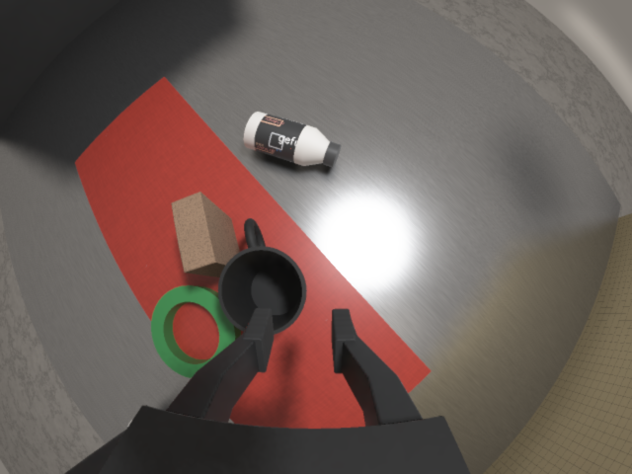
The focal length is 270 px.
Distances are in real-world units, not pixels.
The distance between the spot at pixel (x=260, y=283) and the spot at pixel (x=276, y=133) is 178 mm.
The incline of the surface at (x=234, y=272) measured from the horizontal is 88°.
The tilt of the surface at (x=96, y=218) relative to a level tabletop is 4°.
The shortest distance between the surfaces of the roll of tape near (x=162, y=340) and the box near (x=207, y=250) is 19 mm.
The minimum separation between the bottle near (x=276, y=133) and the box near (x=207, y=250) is 90 mm.
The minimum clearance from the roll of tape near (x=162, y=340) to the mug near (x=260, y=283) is 21 mm.
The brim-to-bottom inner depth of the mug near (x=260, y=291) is 87 mm.
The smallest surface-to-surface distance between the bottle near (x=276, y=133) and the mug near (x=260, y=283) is 91 mm.
